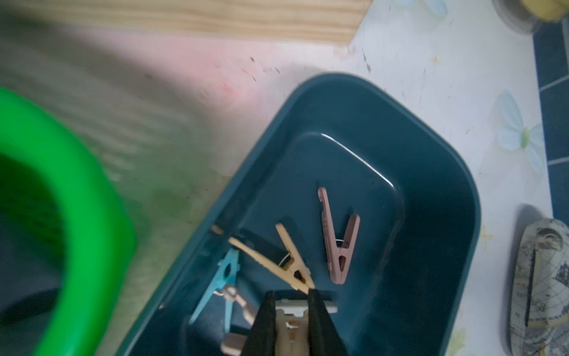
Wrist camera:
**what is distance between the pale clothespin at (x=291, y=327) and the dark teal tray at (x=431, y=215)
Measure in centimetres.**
15.9 centimetres

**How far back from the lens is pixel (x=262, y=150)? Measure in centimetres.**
12.5 centimetres

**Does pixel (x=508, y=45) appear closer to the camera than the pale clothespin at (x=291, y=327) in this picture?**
no

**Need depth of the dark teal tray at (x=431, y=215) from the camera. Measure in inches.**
6.8 inches

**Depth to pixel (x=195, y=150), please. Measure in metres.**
0.177 metres

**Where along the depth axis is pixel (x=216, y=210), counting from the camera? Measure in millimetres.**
109 millimetres

